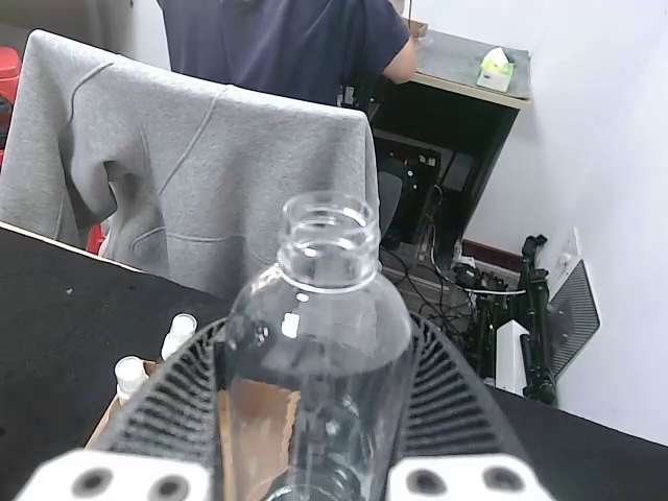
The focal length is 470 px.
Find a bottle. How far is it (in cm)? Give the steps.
Pixel: (184, 324)
Endpoints: (162, 348), (194, 316)
Size in the image = sqrt((194 - 162)^2 + (348 - 316)^2) = 45 px
Physical size: about 3.4 cm
Depth = focal length * physical size / size in the image = 470 * 3.4 / 45 = 35.5 cm
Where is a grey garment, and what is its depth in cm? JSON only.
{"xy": [193, 162], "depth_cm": 70.4}
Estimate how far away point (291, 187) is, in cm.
68.2
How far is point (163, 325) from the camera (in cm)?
52.7
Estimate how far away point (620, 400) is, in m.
0.812
